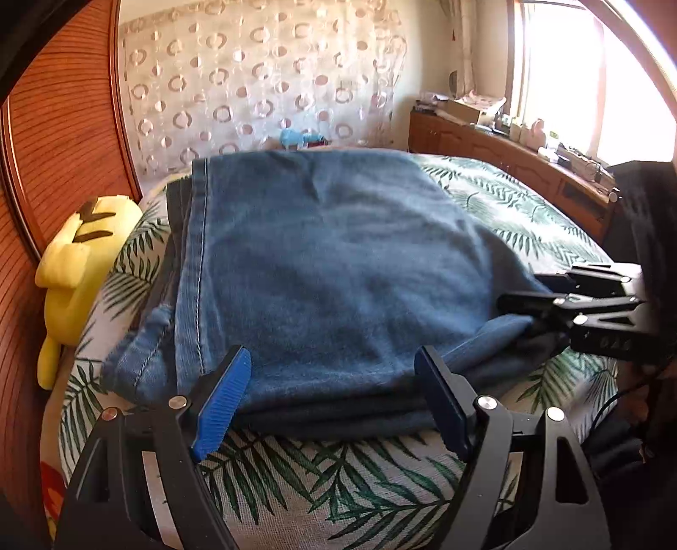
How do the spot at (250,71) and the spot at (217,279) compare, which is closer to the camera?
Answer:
The spot at (217,279) is in front.
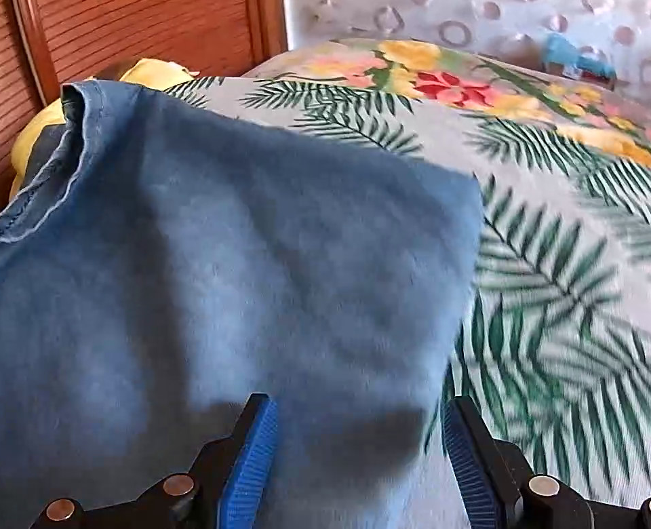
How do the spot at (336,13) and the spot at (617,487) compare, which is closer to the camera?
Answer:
The spot at (617,487) is in front.
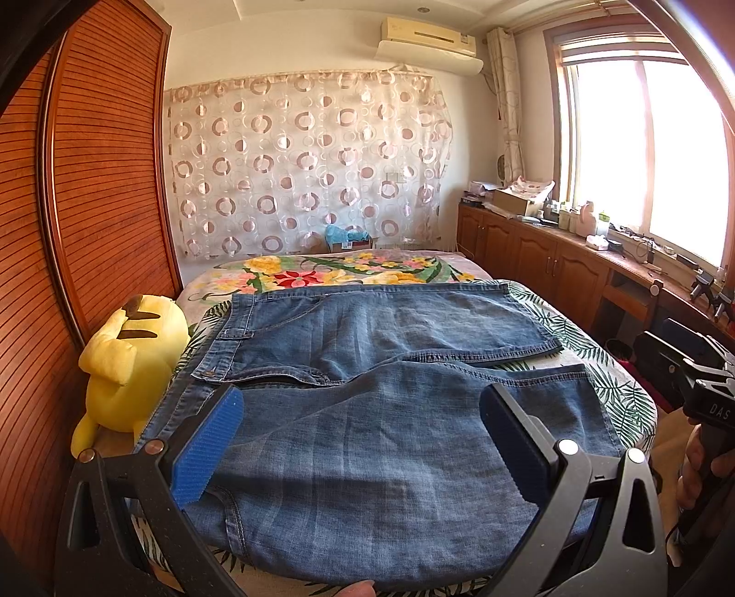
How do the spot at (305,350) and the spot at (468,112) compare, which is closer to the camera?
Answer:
The spot at (305,350) is in front.
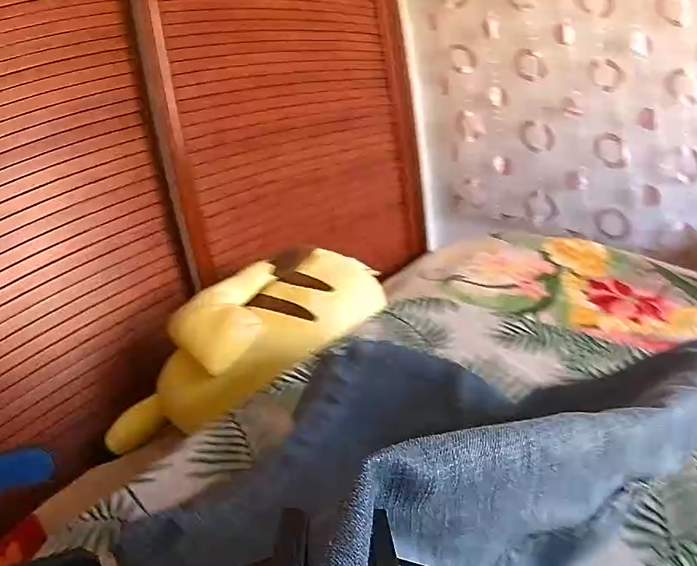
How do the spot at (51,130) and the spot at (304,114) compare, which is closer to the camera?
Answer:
The spot at (51,130) is in front.
